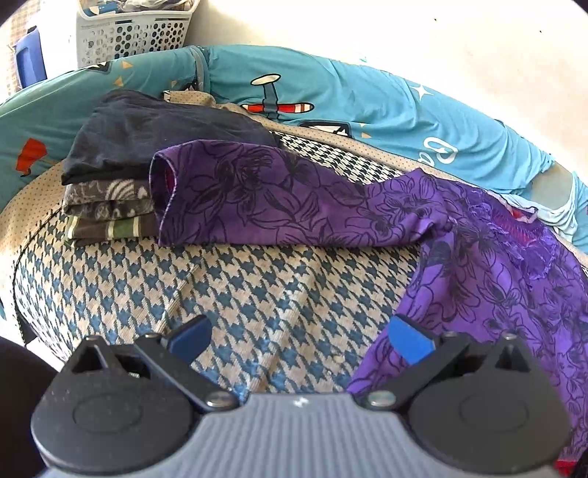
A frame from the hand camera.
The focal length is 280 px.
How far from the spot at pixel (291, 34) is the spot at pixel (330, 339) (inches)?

The vector from the spot at pixel (330, 339) to the spot at pixel (291, 34) has a length of 26.2 in.

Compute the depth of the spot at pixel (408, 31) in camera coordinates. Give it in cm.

The distance between the lens and the spot at pixel (408, 31) is 42.3 cm.

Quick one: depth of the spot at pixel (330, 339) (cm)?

The camera sees the spot at pixel (330, 339) at a depth of 22.5 cm.

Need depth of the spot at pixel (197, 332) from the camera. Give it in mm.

Looking through the camera, the spot at pixel (197, 332) is about 119 mm away.

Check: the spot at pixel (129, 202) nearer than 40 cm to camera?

yes

